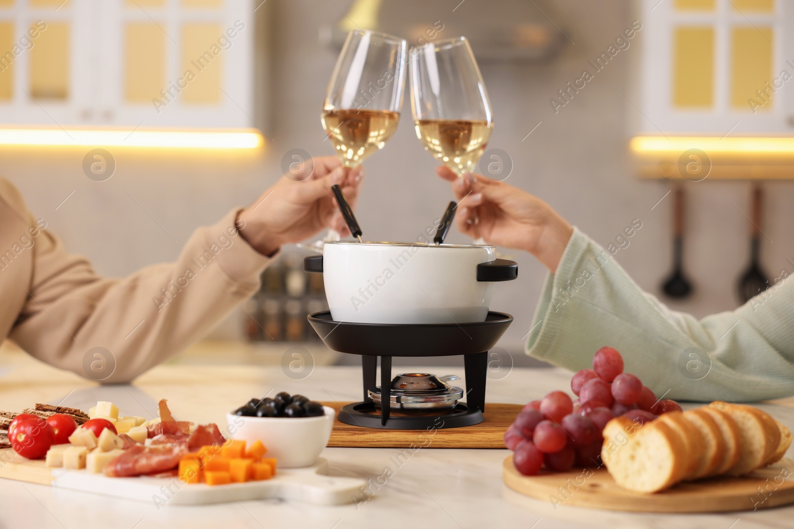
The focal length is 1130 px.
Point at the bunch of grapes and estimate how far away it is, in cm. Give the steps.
Position in the image: (580, 417)
Opposite edges: (514, 457), (641, 382)
Span in pixels = sqrt((641 - 514)**2 + (457 - 382)**2) = 147 px
Real span ~ 13.1 cm
Depth = focal length * real span / span in pixels = 1130 * 13.1 / 147 = 100.7 cm
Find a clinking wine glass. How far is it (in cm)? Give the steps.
Position in the image: (363, 96)
Opposite edges: (330, 234), (379, 32)
Span in pixels = sqrt((379 - 330)**2 + (234 - 32)**2) = 208 px
Real span ~ 23.9 cm
Depth = focal length * real span / span in pixels = 1130 * 23.9 / 208 = 129.8 cm
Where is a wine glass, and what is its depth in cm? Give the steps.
Position in the image: (450, 103)
Opposite edges: (437, 43), (463, 173)
Span in pixels = sqrt((463 - 437)**2 + (173 - 43)**2) = 133 px
Real span ~ 15.3 cm
Depth = focal length * real span / span in pixels = 1130 * 15.3 / 133 = 130.0 cm
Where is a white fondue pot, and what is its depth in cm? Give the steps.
Position in the image: (409, 281)
Opposite edges: (305, 269), (514, 277)
Span in pixels = sqrt((514 - 305)**2 + (277 - 269)**2) = 209 px
Real span ~ 21.0 cm
Depth = focal length * real span / span in pixels = 1130 * 21.0 / 209 = 113.5 cm
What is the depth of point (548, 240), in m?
1.504
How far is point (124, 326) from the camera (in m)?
1.599
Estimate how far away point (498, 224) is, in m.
1.536
